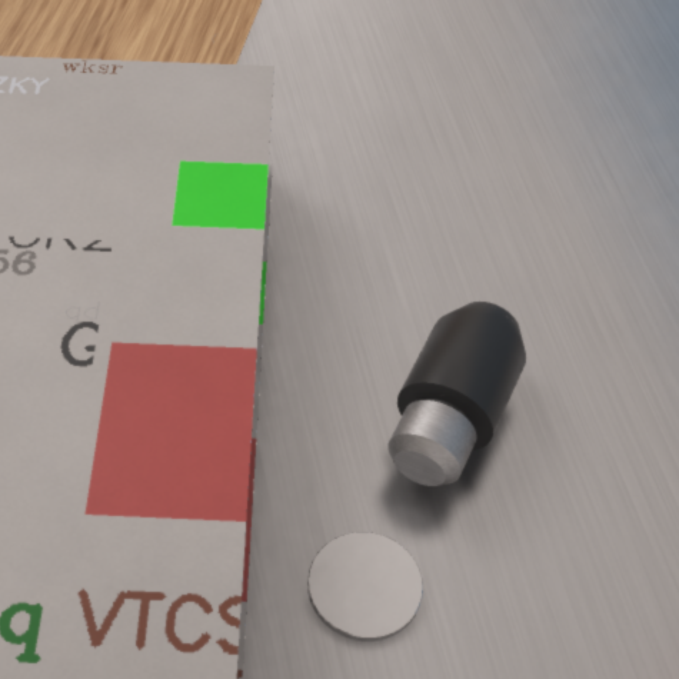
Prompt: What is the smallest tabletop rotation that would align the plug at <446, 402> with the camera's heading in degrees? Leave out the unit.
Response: 20

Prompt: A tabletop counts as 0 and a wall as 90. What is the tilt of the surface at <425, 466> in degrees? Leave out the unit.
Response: 90

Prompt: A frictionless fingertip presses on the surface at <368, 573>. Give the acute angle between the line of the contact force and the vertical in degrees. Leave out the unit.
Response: 0

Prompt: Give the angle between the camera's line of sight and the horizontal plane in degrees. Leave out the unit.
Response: 52

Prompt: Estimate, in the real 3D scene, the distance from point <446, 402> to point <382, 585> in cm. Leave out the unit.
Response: 4

